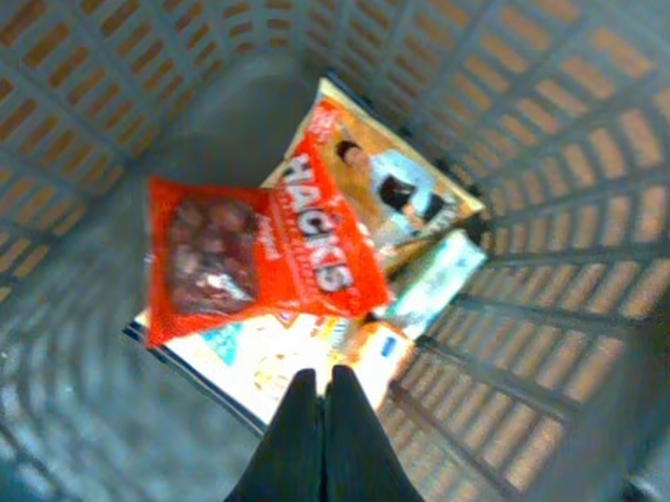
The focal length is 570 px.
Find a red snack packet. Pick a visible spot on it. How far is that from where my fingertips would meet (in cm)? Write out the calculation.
Where the fingertips would meet: at (323, 397), depth ≈ 9.5 cm
Red snack packet: at (260, 250), depth ≈ 34.7 cm
Forward = object depth - fingertip depth = 34.7 - 9.5 = 25.2 cm
Right of the fingertips ≈ -4.1 cm
Down from the fingertips ≈ -0.1 cm
Straight-line distance = sqrt(forward^2 + right^2 + down^2) = sqrt(25.2^2 + (-4.1)^2 + (-0.1)^2) = 25.5 cm
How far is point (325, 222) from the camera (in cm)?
35.0
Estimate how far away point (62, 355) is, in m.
0.39
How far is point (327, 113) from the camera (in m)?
0.39
